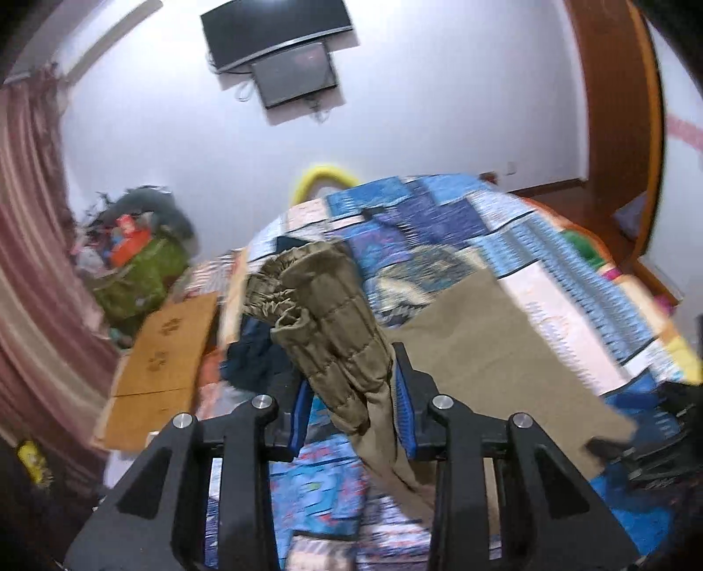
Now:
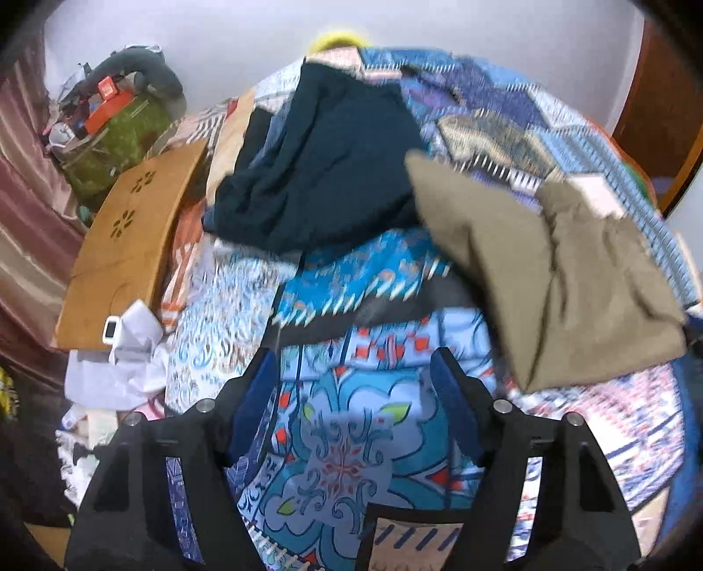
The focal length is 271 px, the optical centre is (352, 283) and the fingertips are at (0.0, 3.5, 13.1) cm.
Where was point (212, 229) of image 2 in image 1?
[227, 378]
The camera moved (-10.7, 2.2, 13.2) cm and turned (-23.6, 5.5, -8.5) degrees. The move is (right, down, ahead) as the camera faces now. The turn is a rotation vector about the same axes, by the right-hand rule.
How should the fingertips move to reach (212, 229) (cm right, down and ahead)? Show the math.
In image 1: (227, 378)
Lens distortion: too large to triangulate
Depth ≈ 29.2 cm
Right of the camera ≈ -17.0 cm
Down from the camera ≈ -6.5 cm
From the fingertips = (right, down, depth) - fingertips = (-17.0, -6.5, 29.2) - (0.0, 3.5, 13.1) = (-17.0, -10.0, 16.1) cm
Would closing now pinch that exact spot? no
